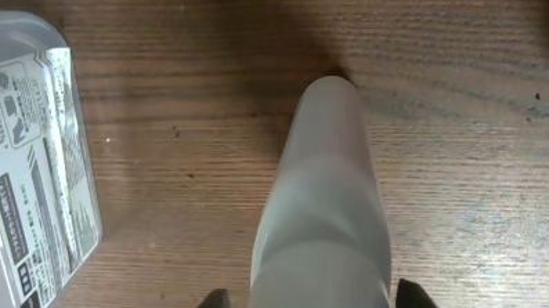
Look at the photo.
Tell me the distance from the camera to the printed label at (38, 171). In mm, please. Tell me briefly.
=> About 165 millimeters.
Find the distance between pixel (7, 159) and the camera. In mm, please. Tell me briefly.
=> It's 148 millimeters away.
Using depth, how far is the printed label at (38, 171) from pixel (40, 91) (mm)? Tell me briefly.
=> I get 29 millimeters.
